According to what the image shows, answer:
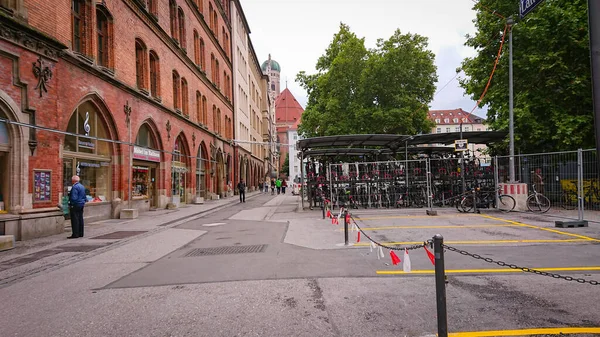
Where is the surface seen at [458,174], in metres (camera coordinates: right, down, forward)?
(6.93, 0.26, 16.33)

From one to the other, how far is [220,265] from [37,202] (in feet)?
23.6

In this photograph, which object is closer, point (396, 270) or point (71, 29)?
point (396, 270)

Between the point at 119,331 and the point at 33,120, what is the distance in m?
9.18

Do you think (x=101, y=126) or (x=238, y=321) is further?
(x=101, y=126)

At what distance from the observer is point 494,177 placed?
50.1 ft

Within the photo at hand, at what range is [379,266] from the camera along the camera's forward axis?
616 cm

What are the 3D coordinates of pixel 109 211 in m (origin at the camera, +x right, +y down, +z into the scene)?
(-7.84, 1.77, 15.38)

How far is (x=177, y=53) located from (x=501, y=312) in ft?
76.5

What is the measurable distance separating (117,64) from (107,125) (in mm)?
2803

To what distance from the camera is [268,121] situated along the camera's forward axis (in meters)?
71.2

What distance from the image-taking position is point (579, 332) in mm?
3490

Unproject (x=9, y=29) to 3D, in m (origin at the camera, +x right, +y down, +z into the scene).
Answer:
(-7.48, -3.58, 9.62)

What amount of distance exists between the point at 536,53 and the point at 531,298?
48.9 ft

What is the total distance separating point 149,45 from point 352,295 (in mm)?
18575

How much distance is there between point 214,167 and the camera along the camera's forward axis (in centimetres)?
3203

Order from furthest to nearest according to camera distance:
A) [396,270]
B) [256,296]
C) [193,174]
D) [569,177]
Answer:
1. [193,174]
2. [569,177]
3. [396,270]
4. [256,296]

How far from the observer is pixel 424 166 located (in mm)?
16391

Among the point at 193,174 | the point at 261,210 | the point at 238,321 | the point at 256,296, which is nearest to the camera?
the point at 238,321

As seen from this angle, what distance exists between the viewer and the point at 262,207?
70.4ft

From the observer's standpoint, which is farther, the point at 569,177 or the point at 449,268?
the point at 569,177

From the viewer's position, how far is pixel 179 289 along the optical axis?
204 inches

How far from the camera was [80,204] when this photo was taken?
10.4 m
